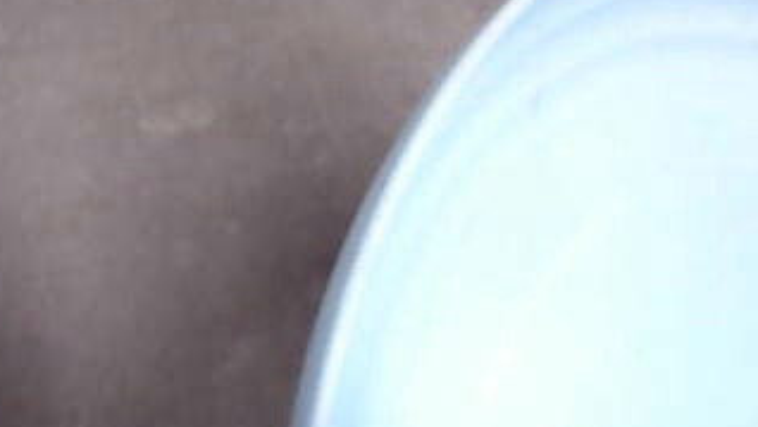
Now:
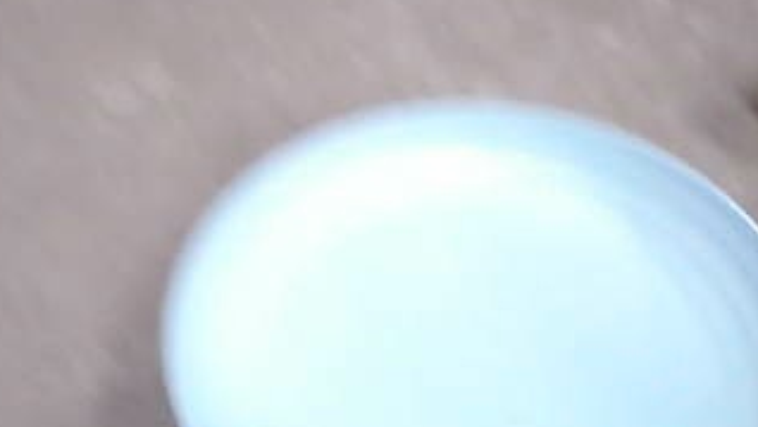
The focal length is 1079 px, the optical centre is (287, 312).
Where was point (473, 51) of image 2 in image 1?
hidden
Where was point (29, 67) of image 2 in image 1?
[66, 55]
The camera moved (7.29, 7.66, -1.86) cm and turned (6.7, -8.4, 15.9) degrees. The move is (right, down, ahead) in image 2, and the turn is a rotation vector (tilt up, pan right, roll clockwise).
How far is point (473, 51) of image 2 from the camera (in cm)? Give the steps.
In image 1: hidden, so can't triangulate
Depth by eye ≈ 47.8 cm
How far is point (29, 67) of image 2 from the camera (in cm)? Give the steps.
In image 1: (66, 55)
Lens distortion: small
Corrected for the turn = (66, 55) rotated by (-6.7, 8.4, -15.9) degrees = (186, 234)
Disparity in y = 234 - 67 = 167 px
Pixels from centre = 234 - 312 = -78 px
Depth = (focal length · move down - pixels from centre · move ahead) / disparity = (1079 · 7.66 - (-78) · (-1.86)) / 167 = (8265.14 - 145.08) / 167 = 8120.06 / 167 = 48.6 cm
